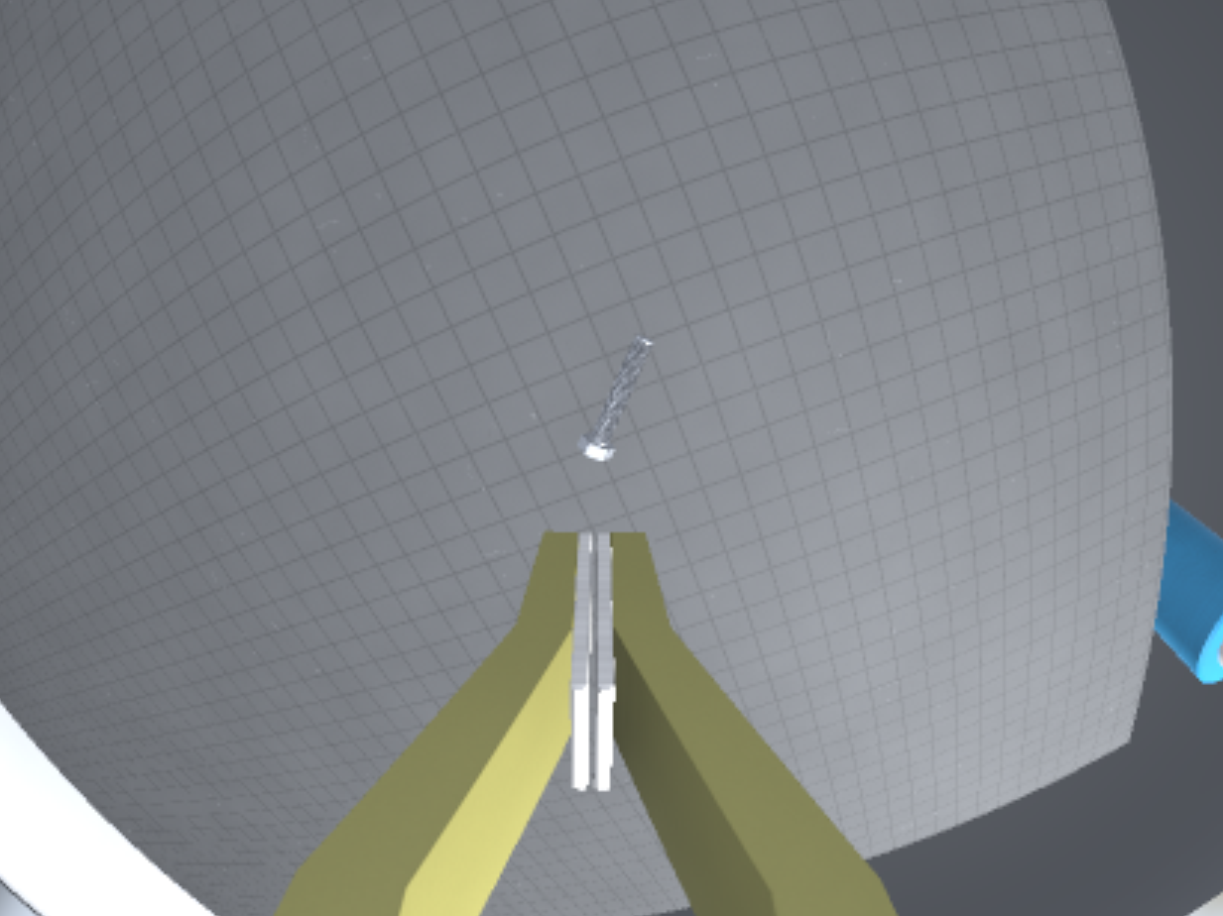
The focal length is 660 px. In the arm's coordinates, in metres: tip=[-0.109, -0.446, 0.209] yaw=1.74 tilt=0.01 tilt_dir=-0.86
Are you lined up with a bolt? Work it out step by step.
Bolt: at (617, 402)
Where the gripper would land: (600, 372)
Error right in the image ≈ 0.007 m
Error up in the image ≈ -0.009 m
Image right, in the arm's axes = (cos(yaw), sin(yaw)) = (cos(1.74), sin(1.74)) = (-0.168, 0.986)
Image up, in the arm's axes = (-sin(yaw), cos(yaw)) = (-0.986, -0.168)
Move = error right × image right + error up × image up = 0.007 × (-0.168, 0.986) + (-0.009) × (-0.986, -0.168) = (0.008, 0.008) m
New position = tip + move = (-0.109, -0.446) + (0.008, 0.008) = (-0.101, -0.438) m
Distance to move = √(0.008² + 0.008²) = 0.011 m
Lined up (within 0.02 m)? 0.011 < 0.02, so yes
